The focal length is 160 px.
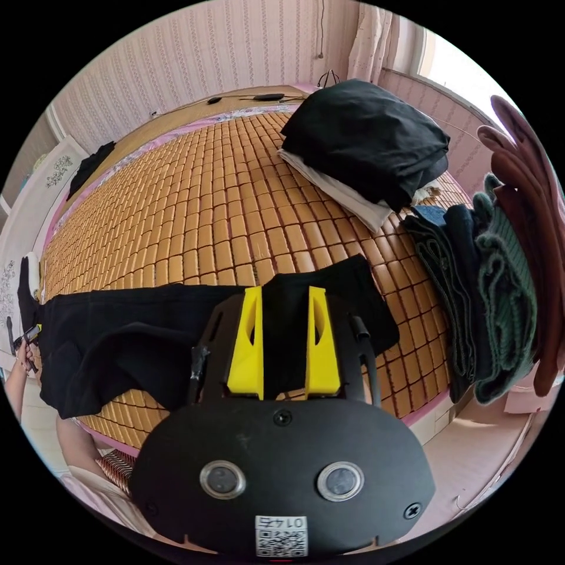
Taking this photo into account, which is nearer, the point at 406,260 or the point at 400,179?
the point at 400,179

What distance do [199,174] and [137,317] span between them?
0.313 metres

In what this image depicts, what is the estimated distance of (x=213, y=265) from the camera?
21.2 cm

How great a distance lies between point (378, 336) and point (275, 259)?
0.534 feet

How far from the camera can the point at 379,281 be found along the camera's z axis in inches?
7.97

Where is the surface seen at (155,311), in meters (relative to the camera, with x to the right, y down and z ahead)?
(-0.178, 0.030, 0.186)

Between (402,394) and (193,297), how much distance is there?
0.990ft

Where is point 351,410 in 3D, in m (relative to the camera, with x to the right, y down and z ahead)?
(0.023, 0.041, 0.045)

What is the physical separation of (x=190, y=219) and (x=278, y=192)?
157 millimetres

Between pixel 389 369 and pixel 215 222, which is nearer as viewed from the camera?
pixel 389 369

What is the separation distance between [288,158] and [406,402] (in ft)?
1.501

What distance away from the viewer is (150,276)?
20.8cm

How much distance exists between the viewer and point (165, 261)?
215mm

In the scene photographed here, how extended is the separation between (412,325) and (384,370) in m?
0.074

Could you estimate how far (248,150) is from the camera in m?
0.308

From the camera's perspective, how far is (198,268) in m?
0.213

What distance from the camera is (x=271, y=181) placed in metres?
0.263

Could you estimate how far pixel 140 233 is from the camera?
239 mm

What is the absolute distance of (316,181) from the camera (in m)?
0.248

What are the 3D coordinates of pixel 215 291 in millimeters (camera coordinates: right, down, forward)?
(-87, 2, 198)

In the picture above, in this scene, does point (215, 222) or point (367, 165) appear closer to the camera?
point (367, 165)
